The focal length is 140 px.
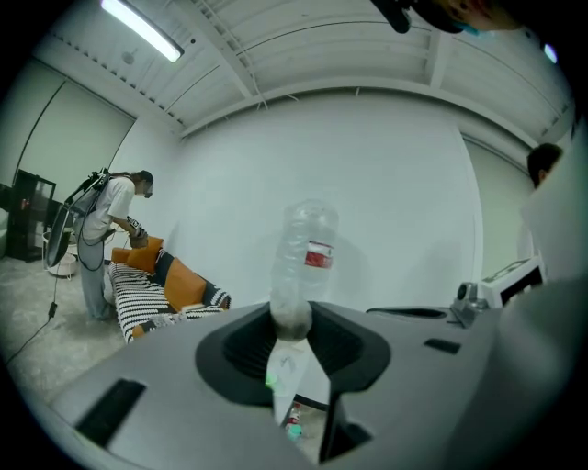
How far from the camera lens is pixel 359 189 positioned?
79.6cm

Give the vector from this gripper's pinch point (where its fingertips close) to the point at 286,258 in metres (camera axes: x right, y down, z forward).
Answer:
(-0.041, 0.045, 0.455)

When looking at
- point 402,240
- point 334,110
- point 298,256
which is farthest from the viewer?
point 334,110

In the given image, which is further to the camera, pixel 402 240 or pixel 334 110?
pixel 334 110

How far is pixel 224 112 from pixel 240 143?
772mm

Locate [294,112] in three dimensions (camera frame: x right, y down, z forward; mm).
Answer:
(4, -1257, 1151)

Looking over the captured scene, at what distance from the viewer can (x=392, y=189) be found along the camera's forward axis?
0.723m

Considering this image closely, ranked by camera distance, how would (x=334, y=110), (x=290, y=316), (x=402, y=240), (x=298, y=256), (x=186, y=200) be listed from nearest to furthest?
1. (x=290, y=316)
2. (x=298, y=256)
3. (x=402, y=240)
4. (x=334, y=110)
5. (x=186, y=200)

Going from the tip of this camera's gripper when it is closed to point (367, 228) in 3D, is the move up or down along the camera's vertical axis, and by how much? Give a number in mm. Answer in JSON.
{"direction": "up", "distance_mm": 90}

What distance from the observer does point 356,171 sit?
32.52 inches

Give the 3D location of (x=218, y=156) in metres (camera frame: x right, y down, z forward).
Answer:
(-0.910, -0.940, 1.415)

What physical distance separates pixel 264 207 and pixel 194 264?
3.022ft

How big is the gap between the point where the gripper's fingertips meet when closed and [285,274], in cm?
46.0

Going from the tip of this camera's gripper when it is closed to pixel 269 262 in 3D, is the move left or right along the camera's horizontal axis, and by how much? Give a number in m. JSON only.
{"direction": "left", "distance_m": 0.171}

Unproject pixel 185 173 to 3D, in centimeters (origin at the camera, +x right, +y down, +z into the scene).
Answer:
(-162.1, -91.9, 165.2)

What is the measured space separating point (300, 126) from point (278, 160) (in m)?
0.417

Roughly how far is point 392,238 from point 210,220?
1.449 metres

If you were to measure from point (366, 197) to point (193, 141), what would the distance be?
2.854 metres

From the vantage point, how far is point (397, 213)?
0.691 meters

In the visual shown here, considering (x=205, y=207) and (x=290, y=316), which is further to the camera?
(x=205, y=207)

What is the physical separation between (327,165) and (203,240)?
1.262 metres

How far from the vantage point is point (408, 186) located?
0.690 metres

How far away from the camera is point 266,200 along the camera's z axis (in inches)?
40.09

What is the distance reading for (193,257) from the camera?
1.202m

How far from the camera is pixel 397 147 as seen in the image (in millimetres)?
751

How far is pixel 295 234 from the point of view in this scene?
56.6 cm

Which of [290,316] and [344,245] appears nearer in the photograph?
[290,316]
